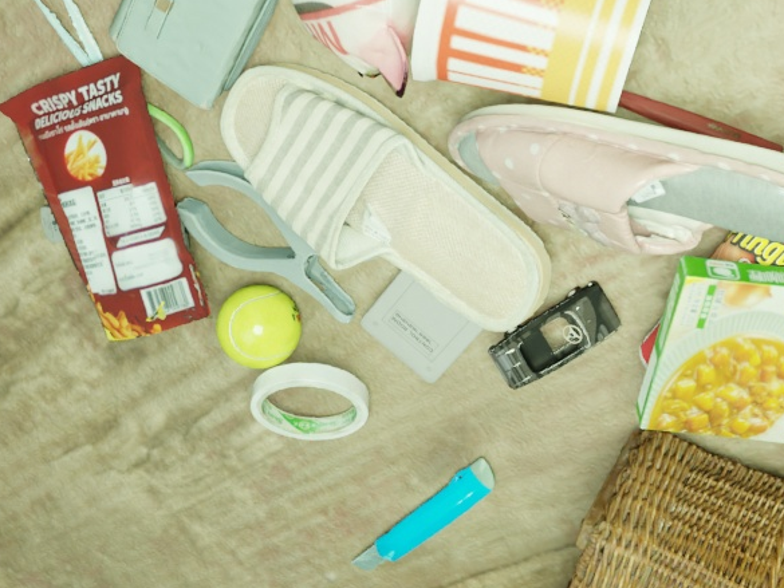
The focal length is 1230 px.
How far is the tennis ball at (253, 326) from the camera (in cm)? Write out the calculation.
Opposite edges: (216, 326), (302, 326)
Physical size parallel to the image plane ≈ 6.7 cm
Apparent size = 302 - 216 = 86 px
Depth = focal length · physical size / apparent size = 1230 · 6.7 / 86 = 95.8 cm
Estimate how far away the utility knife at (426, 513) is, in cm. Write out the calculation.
Opposite edges: (364, 569), (489, 465)
Physical size parallel to the image plane ≈ 13.5 cm
Apparent size = √((489 - 364)² + (569 - 465)²) = 163 px
Depth = focal length · physical size / apparent size = 1230 · 13.5 / 163 = 101.9 cm
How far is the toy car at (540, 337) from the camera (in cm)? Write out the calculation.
Opposite edges: (501, 371), (610, 300)
Physical size parallel to the image plane ≈ 9.1 cm
Apparent size = √((610 - 501)² + (371 - 300)²) = 130 px
Depth = focal length · physical size / apparent size = 1230 · 9.1 / 130 = 86.1 cm
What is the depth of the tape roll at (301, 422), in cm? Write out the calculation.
Opposite edges: (249, 401), (368, 401)
Physical size parallel to the image plane ≈ 9.4 cm
Apparent size = 368 - 249 = 119 px
Depth = focal length · physical size / apparent size = 1230 · 9.4 / 119 = 97.2 cm
